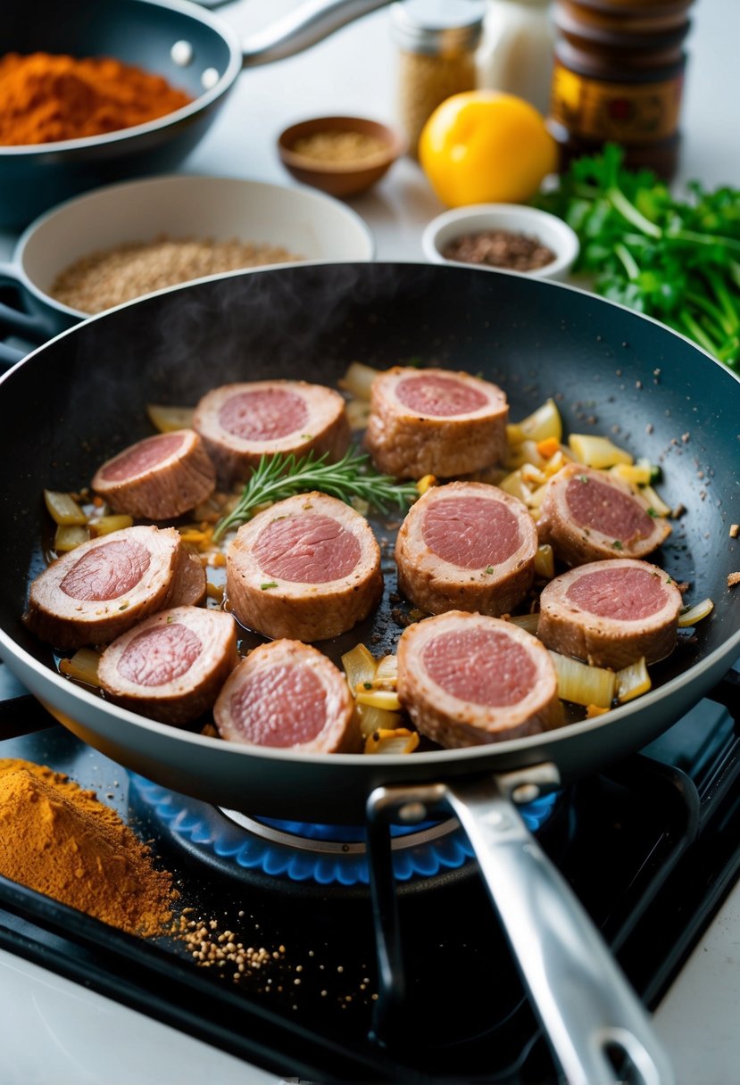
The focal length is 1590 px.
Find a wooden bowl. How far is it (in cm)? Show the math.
Location: (338, 166)
Edge pixels: (279, 154), (403, 152)
Apparent span = sqrt((403 - 279)^2 + (154 - 152)^2) = 124 px
True span: about 6.9 cm
Depth = focal length * true span / apparent span = 1590 * 6.9 / 124 = 88.5 cm
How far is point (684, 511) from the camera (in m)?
0.678
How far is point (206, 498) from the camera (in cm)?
68.6
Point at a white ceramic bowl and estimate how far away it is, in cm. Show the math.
Location: (508, 222)
Edge pixels: (427, 226), (577, 242)
Apparent span = sqrt((577 - 427)^2 + (242 - 226)^2) = 151 px
True span: about 7.8 cm
Depth = focal length * true span / apparent span = 1590 * 7.8 / 151 = 82.1 cm
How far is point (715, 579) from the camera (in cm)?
64.7
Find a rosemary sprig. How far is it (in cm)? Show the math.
Location: (319, 478)
Edge pixels: (220, 520), (414, 483)
Apparent span = sqrt((414 - 220)^2 + (520 - 483)^2) = 197 px
True span: about 8.5 cm
Depth = focal length * true span / apparent span = 1590 * 8.5 / 197 = 68.6 cm
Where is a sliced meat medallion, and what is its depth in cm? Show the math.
Location: (106, 586)
Edge pixels: (29, 625), (185, 547)
Apparent span = sqrt((185 - 29)^2 + (625 - 547)^2) = 174 px
True span: about 6.9 cm
Depth = focal length * true span / apparent span = 1590 * 6.9 / 174 = 63.1 cm
